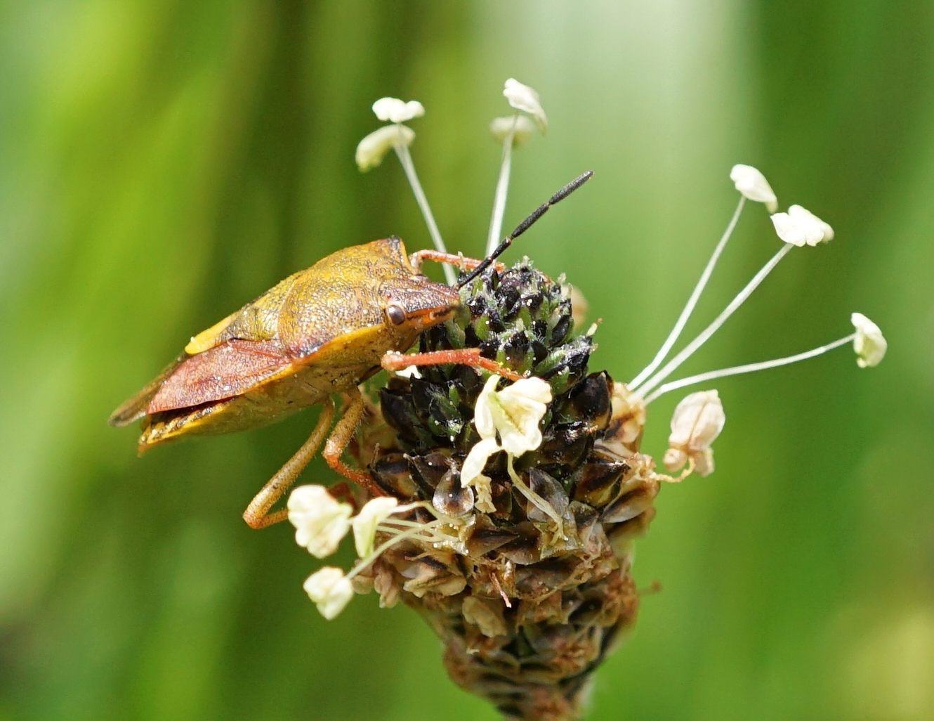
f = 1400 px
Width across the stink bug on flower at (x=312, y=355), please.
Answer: 0.3 inches
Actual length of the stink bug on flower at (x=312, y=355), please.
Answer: 0.6 inches
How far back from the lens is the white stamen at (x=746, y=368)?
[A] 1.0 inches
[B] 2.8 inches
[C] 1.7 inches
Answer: [C] 1.7 inches
